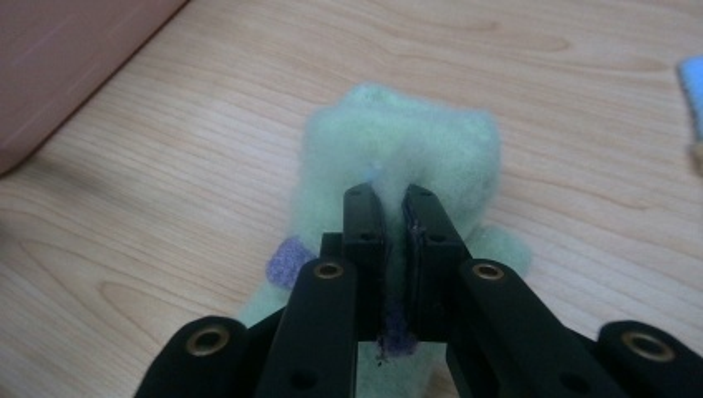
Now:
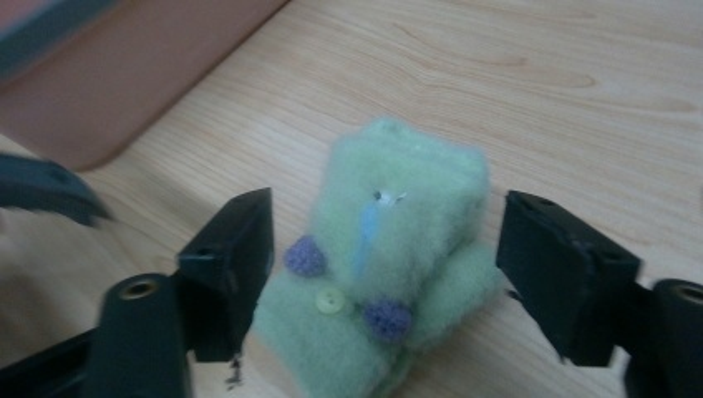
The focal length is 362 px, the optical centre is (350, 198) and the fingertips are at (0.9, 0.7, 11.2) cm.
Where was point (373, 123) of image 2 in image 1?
[353, 91]
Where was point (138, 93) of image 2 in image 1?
[46, 79]
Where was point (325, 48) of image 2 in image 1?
[277, 19]
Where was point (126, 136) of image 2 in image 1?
[38, 136]
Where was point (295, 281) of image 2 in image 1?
[282, 299]
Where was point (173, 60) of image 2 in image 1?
[89, 36]
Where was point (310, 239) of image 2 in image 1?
[296, 241]
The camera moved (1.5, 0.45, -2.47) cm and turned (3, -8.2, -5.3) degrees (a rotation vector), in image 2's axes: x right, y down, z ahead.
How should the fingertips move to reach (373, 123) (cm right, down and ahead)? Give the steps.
In image 1: (353, 91)
Lens distortion: small
With the camera's turn undone = (353, 91) rotated by (-3, 8.2, 5.3) degrees = (414, 113)
Disparity in x = 414 - 373 = 41 px
Pixels from centre = 414 - 350 = 64 px
Depth = (focal length * move right - pixels from centre * move ahead) / disparity = (362 * 1.5 - 64 * (-2.47)) / 41 = (543 - (-158.08)) / 41 = 701.08 / 41 = 17.1 cm
Right of the camera = (x - centre x) * depth / focal length = (373 - 350) * 17.1 / 362 = 1.1 cm
Down from the camera = (y - centre y) * depth / focal length = (123 - 198) * 17.1 / 362 = -3.5 cm
Offset = (right, down, depth) - fingertips = (1.1, -3.5, 17.1) - (0.9, 0.7, 11.2) = (0.2, -4.2, 5.9) cm
Is that point where the fingertips would close? no
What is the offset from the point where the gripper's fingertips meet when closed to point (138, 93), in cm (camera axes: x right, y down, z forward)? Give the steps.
In image 1: (46, 79)
Lens distortion: small
With the camera's turn undone = (46, 79) rotated by (-3, 8.2, 5.3) degrees = (139, 88)
Disparity in y = 88 - 93 = -5 px, too small to triangulate
Depth: about 22.9 cm
Right of the camera: about -13.6 cm
Down from the camera: about -6.7 cm
Offset = (right, down, depth) - fingertips = (-13.6, -6.7, 22.9) - (0.9, 0.7, 11.2) = (-14.5, -7.4, 11.7) cm
Is that point where the fingertips would close? no
